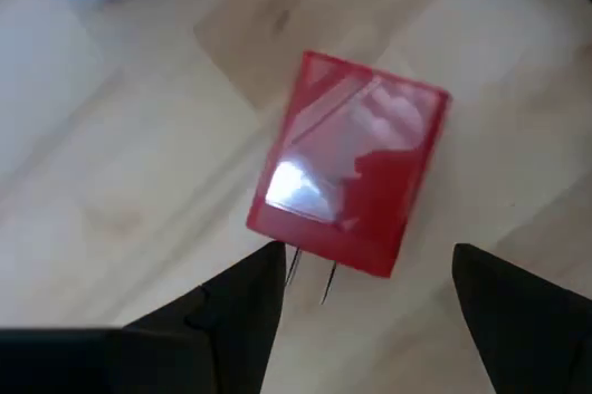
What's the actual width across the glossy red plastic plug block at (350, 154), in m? I'd estimate 0.043 m.
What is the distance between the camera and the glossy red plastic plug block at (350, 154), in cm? Looks like 10.4 cm.
